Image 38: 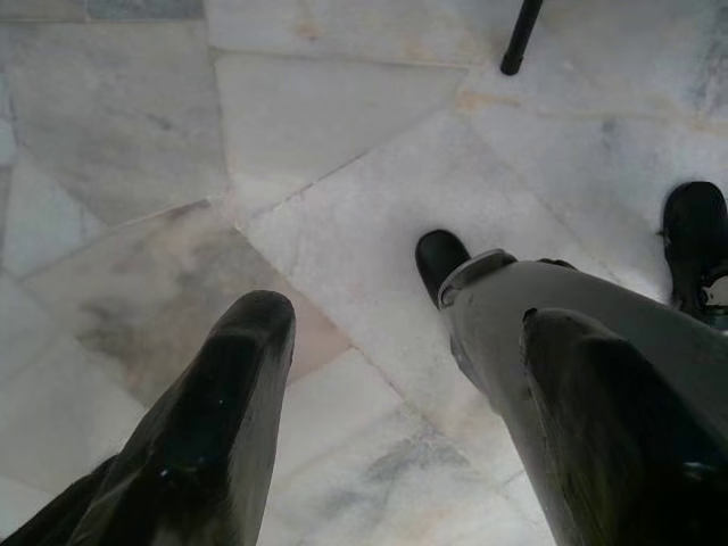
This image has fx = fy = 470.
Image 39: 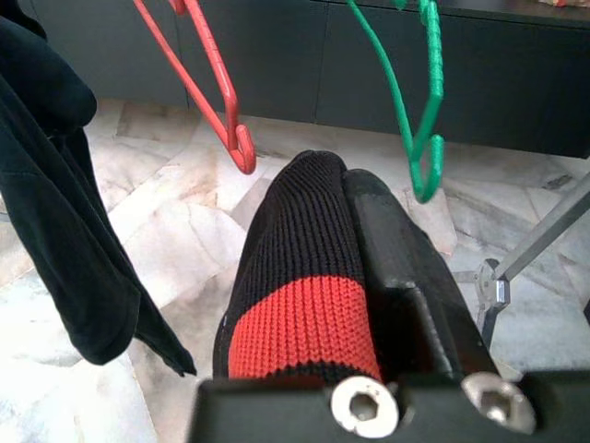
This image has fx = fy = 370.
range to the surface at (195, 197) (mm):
1169
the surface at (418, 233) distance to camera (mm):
72
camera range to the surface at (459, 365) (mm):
68
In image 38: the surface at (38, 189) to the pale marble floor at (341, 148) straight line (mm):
445
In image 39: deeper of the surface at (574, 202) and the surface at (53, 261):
surface at (574, 202)
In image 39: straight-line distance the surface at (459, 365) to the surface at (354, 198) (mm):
36
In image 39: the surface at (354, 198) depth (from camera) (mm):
72
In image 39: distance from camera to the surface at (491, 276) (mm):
592
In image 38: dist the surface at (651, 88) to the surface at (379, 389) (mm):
535
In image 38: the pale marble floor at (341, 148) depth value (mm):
625
